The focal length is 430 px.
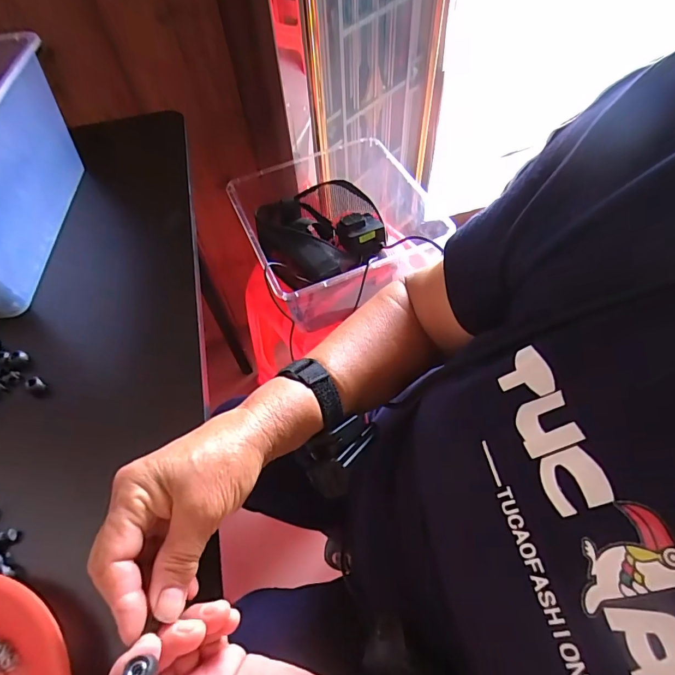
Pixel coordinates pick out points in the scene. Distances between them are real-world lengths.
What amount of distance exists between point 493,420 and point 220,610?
18.6cm

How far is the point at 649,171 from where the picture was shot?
178 mm

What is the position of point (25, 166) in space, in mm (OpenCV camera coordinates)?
(-315, -173, 433)

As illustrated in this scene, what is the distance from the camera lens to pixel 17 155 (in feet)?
1.380

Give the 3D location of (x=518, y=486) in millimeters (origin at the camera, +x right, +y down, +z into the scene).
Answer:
(87, 72, 207)

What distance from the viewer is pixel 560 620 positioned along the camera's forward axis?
18.2cm

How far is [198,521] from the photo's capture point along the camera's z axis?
0.243 meters

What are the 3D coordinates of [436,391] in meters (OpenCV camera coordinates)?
(0.062, 0.034, 0.272)

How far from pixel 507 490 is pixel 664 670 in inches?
3.13

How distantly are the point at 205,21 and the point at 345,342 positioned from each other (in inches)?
23.60

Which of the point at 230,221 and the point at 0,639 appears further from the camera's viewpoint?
the point at 230,221

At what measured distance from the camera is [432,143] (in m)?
1.185

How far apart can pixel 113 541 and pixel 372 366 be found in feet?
0.689

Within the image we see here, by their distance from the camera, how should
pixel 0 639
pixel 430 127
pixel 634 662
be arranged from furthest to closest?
pixel 430 127, pixel 0 639, pixel 634 662

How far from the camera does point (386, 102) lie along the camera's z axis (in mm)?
948

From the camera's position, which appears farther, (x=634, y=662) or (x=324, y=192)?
(x=324, y=192)

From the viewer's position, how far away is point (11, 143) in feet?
1.347

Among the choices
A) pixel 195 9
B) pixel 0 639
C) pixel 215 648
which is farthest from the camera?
pixel 195 9

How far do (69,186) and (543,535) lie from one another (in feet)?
1.969

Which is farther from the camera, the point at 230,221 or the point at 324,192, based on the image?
the point at 230,221

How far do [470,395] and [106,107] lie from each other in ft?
2.405

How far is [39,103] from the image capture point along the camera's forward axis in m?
0.464

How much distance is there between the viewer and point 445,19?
0.937m
